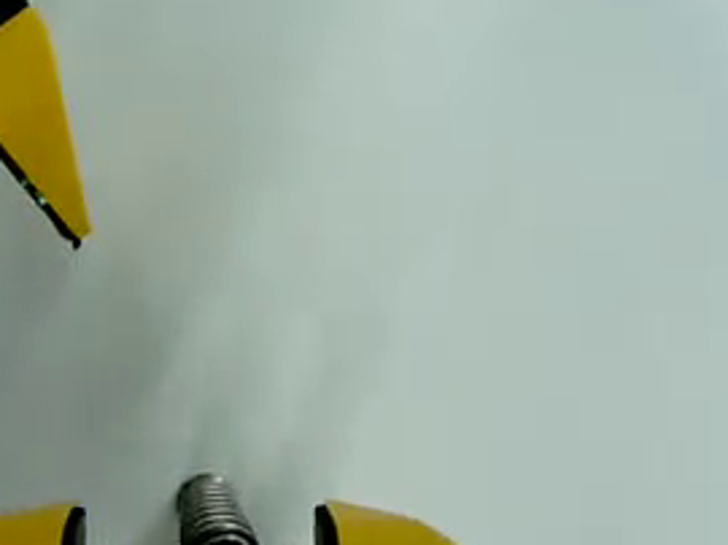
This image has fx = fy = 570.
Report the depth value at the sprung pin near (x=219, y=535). The sprung pin near (x=219, y=535) appears at a camera distance of 9.8 cm.
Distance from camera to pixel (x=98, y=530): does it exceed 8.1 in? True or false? False.
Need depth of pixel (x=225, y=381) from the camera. Pixel (x=225, y=381) is at a depth of 15.6 cm.
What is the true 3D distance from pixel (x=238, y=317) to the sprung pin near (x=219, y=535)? The segment joining pixel (x=238, y=317) and the sprung pin near (x=219, y=535) has a length of 7.4 cm.
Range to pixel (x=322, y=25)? From where the picture was taken, pixel (x=322, y=25) is about 18.9 cm away.
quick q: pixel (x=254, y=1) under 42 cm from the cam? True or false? True.
